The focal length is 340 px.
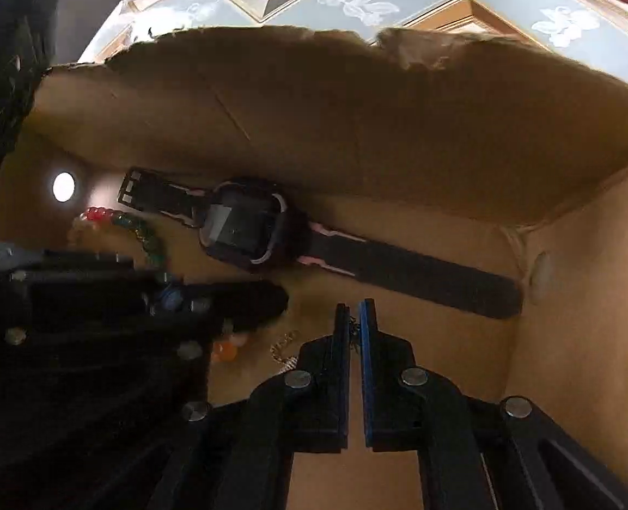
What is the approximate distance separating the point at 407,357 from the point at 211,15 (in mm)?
288

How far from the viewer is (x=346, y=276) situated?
0.519ft

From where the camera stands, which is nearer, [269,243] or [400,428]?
[400,428]

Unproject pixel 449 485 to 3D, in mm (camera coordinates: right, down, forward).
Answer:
(22, 40, 45)

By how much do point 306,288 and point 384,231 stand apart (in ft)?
0.153

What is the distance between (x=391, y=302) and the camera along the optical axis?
0.505 ft

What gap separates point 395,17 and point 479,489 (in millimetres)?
257

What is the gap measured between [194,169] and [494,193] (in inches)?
5.64

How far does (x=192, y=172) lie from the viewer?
0.556 feet

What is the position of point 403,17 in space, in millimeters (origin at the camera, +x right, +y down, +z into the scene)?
(59, -168, 188)

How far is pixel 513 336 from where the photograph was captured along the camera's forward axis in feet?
0.452

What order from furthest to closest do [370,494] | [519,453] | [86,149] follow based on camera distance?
[86,149], [370,494], [519,453]

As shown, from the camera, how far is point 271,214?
5.65 inches

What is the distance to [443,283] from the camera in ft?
0.475

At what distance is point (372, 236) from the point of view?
158mm

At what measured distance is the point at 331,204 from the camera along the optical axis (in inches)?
6.40

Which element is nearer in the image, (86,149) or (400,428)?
(400,428)
